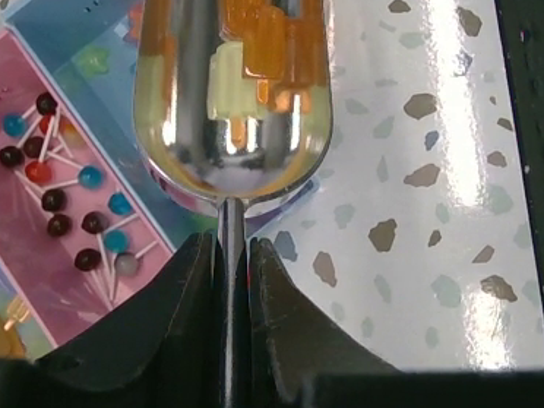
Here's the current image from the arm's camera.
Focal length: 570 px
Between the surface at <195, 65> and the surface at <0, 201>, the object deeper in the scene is the surface at <0, 201>.
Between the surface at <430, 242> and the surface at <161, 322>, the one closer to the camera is the surface at <161, 322>.
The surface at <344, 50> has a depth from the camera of 0.333 m.
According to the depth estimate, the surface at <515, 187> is 0.321 m from the camera.
